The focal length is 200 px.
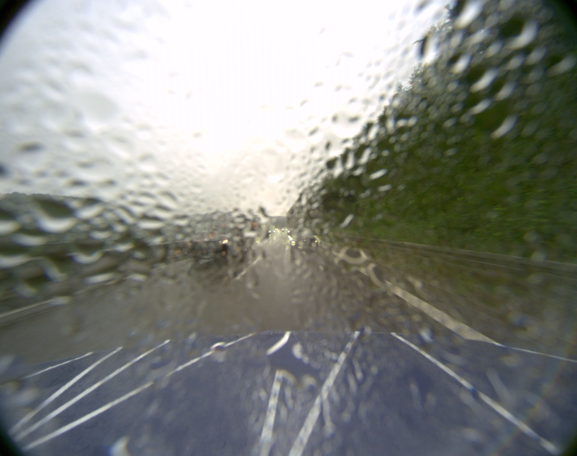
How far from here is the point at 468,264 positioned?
444cm

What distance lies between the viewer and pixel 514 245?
16.3 feet

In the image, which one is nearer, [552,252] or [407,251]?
[552,252]

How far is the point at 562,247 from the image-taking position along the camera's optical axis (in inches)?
182

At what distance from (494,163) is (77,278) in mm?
17442

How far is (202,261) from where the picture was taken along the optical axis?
8.67 meters

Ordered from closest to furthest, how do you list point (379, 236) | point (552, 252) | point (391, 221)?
1. point (552, 252)
2. point (379, 236)
3. point (391, 221)

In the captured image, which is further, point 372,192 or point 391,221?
point 372,192

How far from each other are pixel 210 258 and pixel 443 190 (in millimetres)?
12497

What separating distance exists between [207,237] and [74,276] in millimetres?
4395

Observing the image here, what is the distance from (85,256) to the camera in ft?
23.8

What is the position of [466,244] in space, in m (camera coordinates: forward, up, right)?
(6.97, -0.50, 6.07)

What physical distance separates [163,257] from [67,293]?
5.49 metres

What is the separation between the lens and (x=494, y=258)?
5.16 meters

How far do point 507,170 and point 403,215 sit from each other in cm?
585

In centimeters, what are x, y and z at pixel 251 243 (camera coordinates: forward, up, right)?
(1438, -91, -268)

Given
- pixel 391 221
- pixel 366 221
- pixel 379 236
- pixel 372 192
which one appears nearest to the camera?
pixel 379 236

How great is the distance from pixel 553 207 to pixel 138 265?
47.6 feet

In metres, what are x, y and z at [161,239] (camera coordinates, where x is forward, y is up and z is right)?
(11.34, -0.49, -7.20)

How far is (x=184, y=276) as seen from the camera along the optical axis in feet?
24.5

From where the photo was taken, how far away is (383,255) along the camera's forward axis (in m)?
8.37

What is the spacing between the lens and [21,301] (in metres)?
4.88

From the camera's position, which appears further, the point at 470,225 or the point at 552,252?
the point at 470,225
